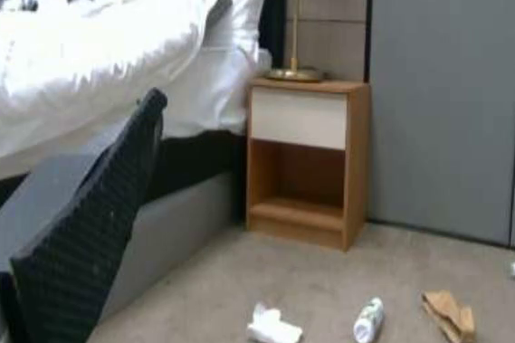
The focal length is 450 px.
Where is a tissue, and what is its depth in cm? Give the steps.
Position in the image: (274, 328)
Opposite edges: (250, 320), (302, 338)
Apparent size = sqrt((302 - 250)**2 + (338 - 320)**2) = 55 px
Real size ~ 13.0 cm
Distance from the camera = focal length * real size / apparent size = 450 * 13.0 / 55 = 106.4 cm
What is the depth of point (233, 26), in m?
1.540
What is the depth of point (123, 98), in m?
1.011
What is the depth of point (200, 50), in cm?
130.8
